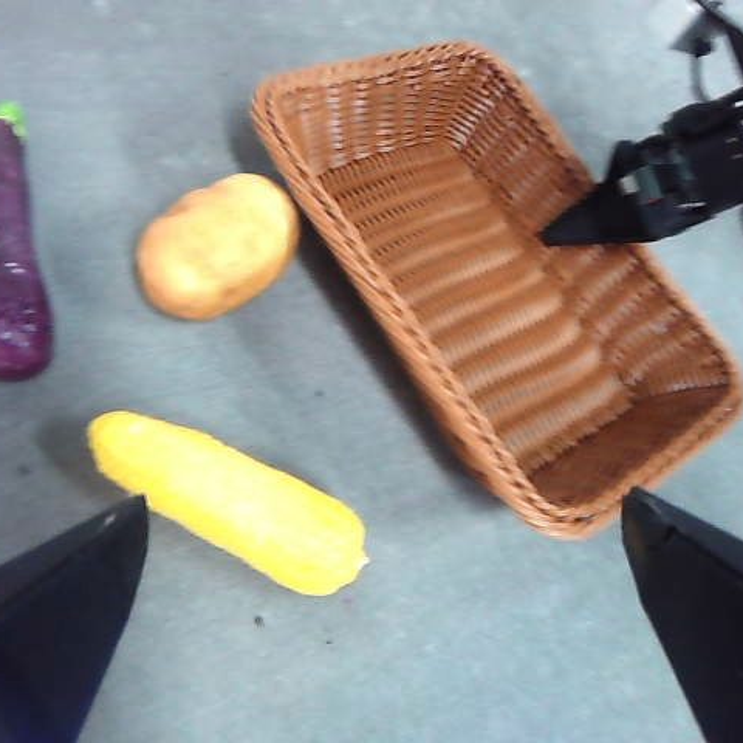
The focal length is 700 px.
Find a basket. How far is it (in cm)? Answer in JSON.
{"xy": [500, 279], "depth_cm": 47.3}
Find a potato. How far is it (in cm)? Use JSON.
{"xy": [215, 243], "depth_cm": 34.7}
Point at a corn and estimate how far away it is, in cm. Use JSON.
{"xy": [228, 502], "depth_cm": 30.7}
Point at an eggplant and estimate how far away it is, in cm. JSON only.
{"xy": [0, 246], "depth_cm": 32.5}
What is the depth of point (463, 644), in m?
0.353
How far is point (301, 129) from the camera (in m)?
0.425
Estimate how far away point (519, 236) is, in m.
0.499
